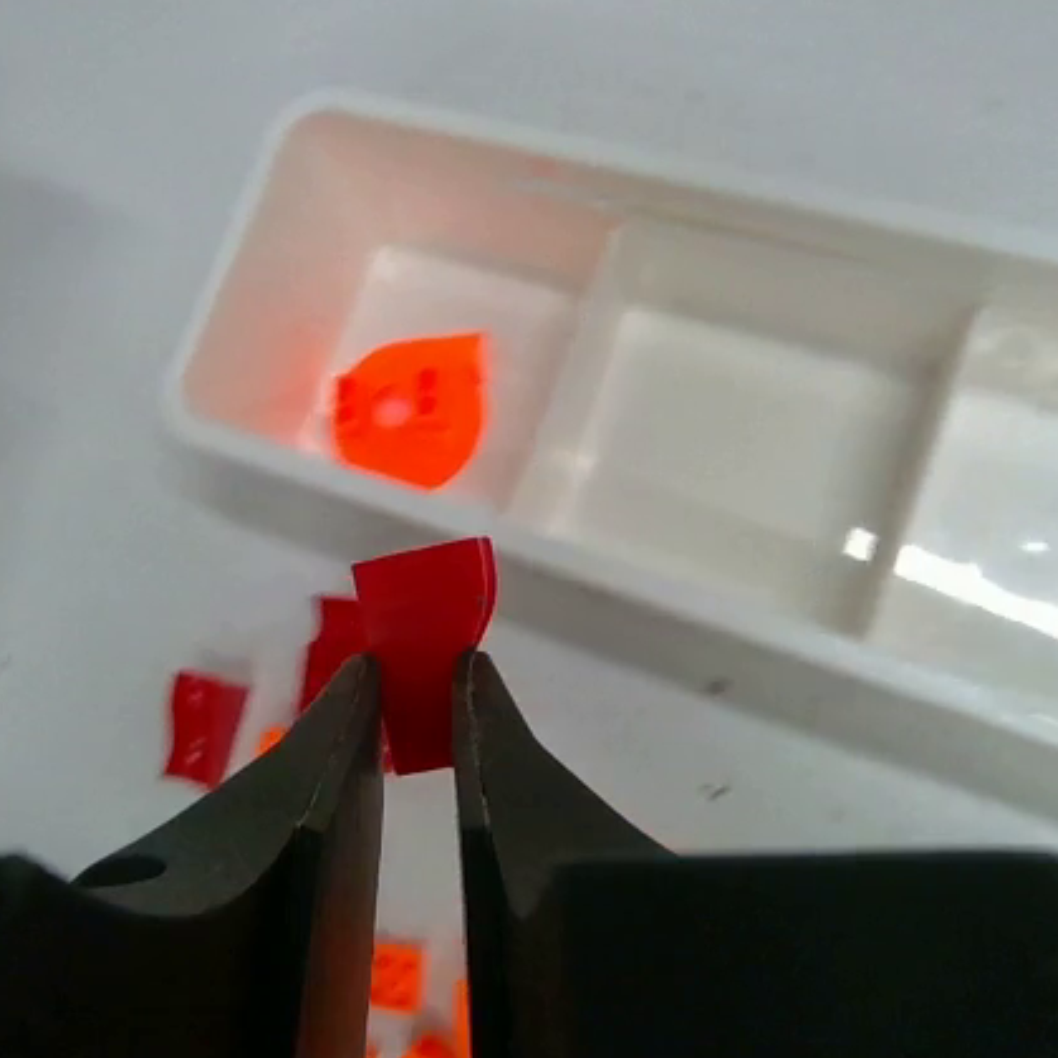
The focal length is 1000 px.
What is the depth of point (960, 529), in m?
0.25
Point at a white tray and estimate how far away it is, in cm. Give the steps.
Position in the image: (902, 483)
Edge pixels: (694, 684), (797, 192)
Span in pixels = √((797 - 694)² + (684 - 192)²) = 503 px
Physical span ≈ 12.1 cm
Depth = focal length · physical span / span in pixels = 1000 · 12.1 / 503 = 24.1 cm
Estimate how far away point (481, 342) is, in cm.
28.5
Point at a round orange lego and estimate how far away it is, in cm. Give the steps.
Position in the image: (410, 407)
Edge pixels: (334, 411), (483, 411)
Span in pixels = 483 - 334 = 149 px
Physical span ≈ 4.3 cm
Depth = focal length · physical span / span in pixels = 1000 · 4.3 / 149 = 28.9 cm
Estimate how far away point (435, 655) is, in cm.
15.0
